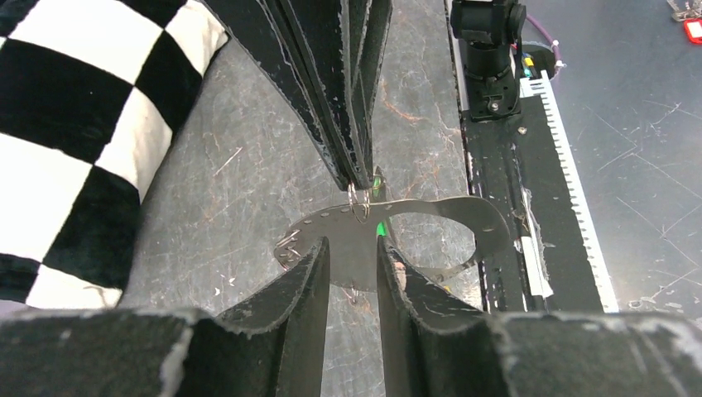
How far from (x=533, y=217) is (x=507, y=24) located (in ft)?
0.800

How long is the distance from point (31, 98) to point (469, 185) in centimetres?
60.0

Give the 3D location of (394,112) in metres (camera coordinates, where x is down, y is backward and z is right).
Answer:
(-0.139, -0.572, 0.060)

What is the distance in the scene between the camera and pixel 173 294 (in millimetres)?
515

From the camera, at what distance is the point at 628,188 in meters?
0.417

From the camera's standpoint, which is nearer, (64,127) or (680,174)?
(680,174)

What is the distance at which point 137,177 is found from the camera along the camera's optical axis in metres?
0.550

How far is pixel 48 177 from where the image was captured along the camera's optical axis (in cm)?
46.2

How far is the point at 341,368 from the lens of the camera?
1.331 feet

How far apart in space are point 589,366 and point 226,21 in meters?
0.108

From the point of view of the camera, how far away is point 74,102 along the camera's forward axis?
0.501 m

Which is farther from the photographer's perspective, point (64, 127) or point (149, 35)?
point (149, 35)

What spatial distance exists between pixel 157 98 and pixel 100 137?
132mm

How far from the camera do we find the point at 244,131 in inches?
25.38

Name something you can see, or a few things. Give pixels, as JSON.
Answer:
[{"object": "keyring", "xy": [367, 198]}]

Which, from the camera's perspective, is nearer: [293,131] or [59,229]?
[59,229]

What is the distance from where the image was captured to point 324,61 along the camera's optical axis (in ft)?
0.344

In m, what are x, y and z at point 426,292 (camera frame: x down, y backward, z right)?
(0.023, -0.087, 0.017)
